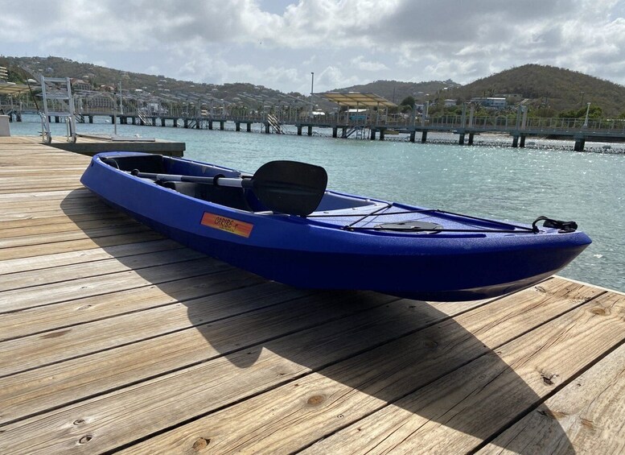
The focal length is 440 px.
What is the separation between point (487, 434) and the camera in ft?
4.64

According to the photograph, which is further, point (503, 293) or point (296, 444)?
point (503, 293)

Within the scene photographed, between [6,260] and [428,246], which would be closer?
[428,246]

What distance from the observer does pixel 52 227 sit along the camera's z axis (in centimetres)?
348

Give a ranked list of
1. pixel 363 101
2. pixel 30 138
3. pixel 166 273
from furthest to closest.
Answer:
1. pixel 363 101
2. pixel 30 138
3. pixel 166 273

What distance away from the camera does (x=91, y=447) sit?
50.4 inches

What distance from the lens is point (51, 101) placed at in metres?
12.1

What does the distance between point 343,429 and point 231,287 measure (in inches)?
49.3

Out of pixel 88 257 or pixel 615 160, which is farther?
pixel 615 160

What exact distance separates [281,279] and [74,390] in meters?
1.04

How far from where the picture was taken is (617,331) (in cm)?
215

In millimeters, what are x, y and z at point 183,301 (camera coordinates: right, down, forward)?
(-668, 384, 2285)

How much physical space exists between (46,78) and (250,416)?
994 cm

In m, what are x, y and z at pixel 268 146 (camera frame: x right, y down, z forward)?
(-3.99, -7.33, 39.69)

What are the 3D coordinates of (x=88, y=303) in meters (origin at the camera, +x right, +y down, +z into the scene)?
(-1.12, 0.38, 2.21)

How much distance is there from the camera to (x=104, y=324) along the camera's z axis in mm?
2006

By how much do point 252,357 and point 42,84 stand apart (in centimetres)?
958

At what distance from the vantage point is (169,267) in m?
2.77

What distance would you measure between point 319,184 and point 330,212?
1.28 ft

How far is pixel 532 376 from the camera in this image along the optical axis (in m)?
1.77

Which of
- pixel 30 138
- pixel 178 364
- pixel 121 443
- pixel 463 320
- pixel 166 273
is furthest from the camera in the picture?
pixel 30 138

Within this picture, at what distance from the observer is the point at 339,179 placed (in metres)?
17.2

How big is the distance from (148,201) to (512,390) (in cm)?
258
